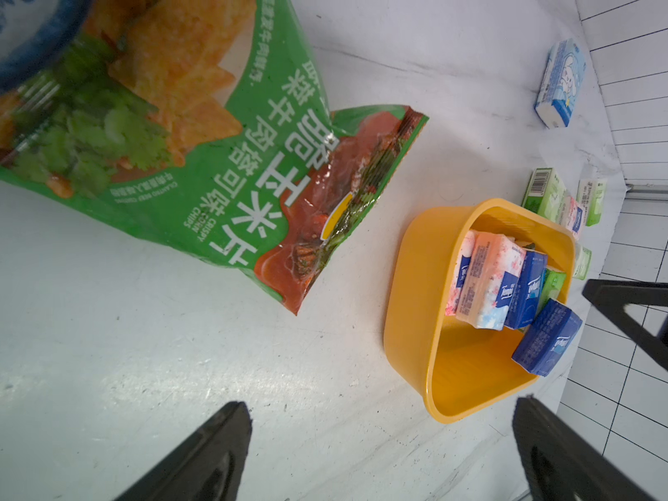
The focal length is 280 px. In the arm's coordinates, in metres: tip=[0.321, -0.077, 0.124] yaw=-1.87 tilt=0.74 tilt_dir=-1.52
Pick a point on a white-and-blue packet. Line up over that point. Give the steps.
White-and-blue packet: pixel (559, 84)
Going straight down, the gripper lands at: (261, 306)
Gap right in the picture ≈ 0.331 m
Gap up in the picture ≈ 0.167 m
Picture right, in the arm's axes = (cos(yaw), sin(yaw)) = (cos(-1.87), sin(-1.87)) = (-0.295, -0.956)
Picture up, in the arm's axes = (-sin(yaw), cos(yaw)) = (0.956, -0.295)
Move = gap right × picture right + gap up × picture up = 0.331 × (-0.295, -0.956) + 0.167 × (0.956, -0.295) = (0.062, -0.366) m
Target = tip + move = (0.321, -0.077) + (0.062, -0.366) = (0.383, -0.443) m
Distance to move = √(0.062² + (-0.366)²) = 0.371 m
Lined up to begin with (within 0.02 m)? 0.371 ≥ 0.02, so no
